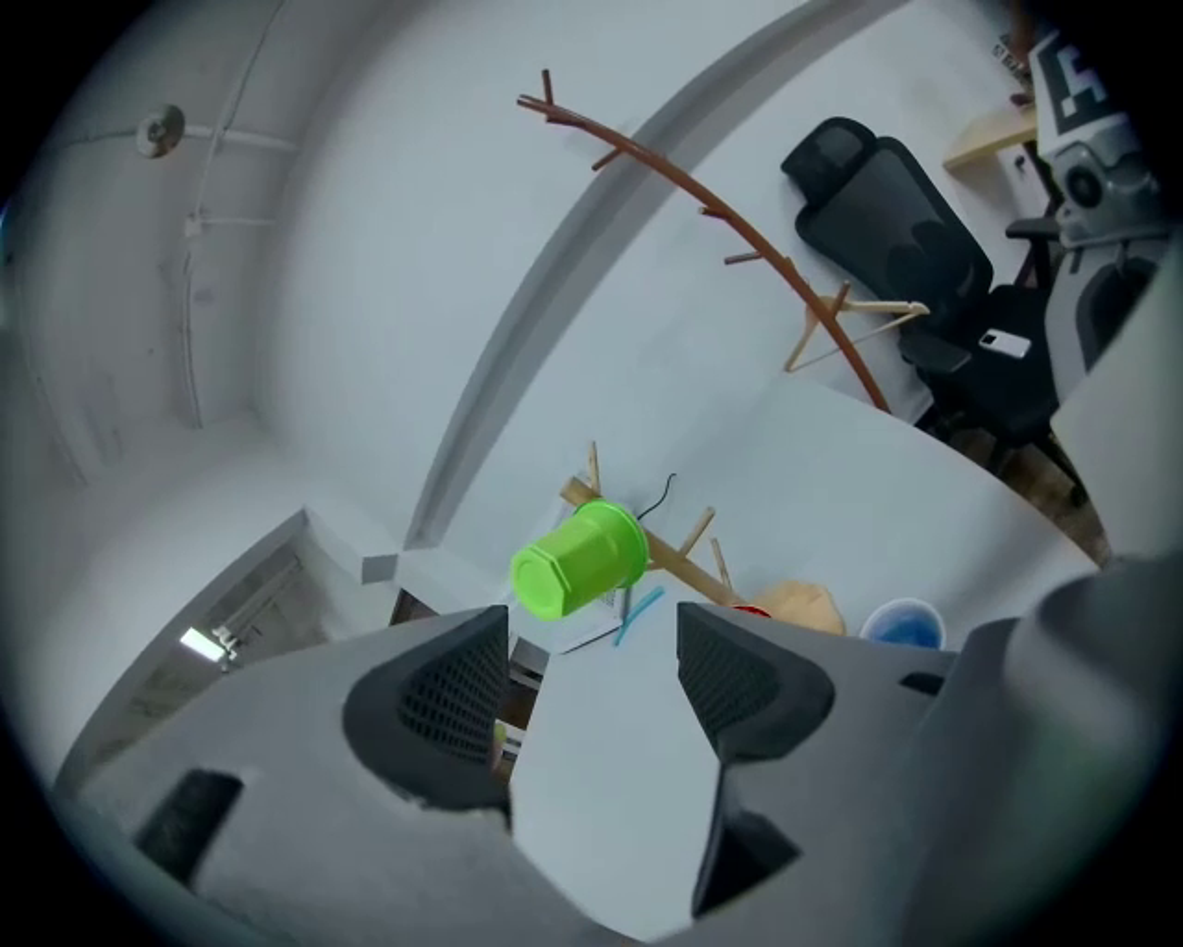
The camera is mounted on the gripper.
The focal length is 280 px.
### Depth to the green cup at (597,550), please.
164 millimeters

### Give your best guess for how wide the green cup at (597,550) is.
47 millimeters

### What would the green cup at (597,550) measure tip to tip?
91 millimeters

